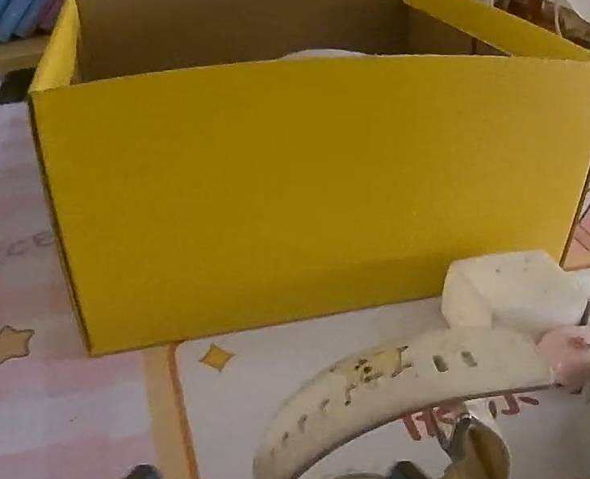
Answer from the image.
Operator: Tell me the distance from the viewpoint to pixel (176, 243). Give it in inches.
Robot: 8.8 inches
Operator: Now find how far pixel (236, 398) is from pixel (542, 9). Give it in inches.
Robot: 25.5 inches
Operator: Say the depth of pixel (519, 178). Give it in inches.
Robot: 10.0 inches
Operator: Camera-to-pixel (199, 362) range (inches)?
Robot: 9.5 inches
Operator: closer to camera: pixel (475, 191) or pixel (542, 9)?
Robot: pixel (475, 191)
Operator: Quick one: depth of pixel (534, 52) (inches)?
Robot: 11.2 inches
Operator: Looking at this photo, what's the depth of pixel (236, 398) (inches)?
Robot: 8.9 inches
